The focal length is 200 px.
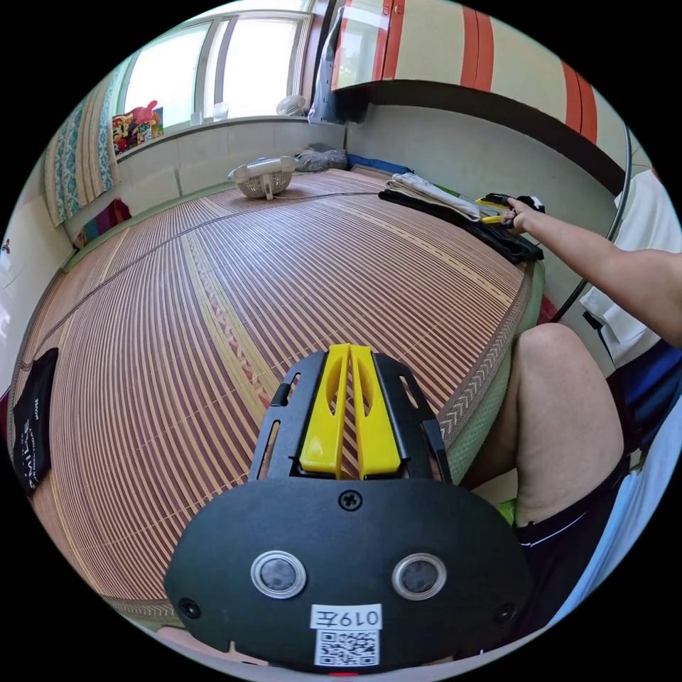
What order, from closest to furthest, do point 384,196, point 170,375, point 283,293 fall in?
point 170,375 < point 283,293 < point 384,196

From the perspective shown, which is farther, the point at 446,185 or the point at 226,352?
the point at 446,185

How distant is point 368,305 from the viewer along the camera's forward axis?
0.296 m

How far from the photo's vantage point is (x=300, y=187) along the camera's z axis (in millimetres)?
818

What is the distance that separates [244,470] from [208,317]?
212mm

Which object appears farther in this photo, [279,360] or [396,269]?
[396,269]

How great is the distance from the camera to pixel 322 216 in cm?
52.0

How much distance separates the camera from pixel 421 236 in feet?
1.642

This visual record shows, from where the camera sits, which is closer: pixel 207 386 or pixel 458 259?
pixel 207 386

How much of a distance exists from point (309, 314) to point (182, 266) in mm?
331

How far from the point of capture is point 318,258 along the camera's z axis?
36.4 cm

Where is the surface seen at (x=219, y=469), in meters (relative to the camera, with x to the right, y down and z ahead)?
(-0.119, 0.117, 0.148)

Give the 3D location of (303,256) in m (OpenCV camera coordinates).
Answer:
(-0.081, -0.180, 0.367)

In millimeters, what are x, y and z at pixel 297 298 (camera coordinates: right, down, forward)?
(-71, -73, 289)

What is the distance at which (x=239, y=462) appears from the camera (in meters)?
0.156

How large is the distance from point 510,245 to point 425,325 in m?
0.626

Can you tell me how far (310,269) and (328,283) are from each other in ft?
0.174

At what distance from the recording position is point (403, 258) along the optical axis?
0.400 m

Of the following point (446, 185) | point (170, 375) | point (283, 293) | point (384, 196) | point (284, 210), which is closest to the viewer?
point (170, 375)

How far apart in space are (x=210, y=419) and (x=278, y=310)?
16.7 cm

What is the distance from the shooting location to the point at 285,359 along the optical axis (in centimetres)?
22.7

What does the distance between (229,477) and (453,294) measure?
43.6 cm

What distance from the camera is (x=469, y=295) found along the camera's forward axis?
13.90 inches
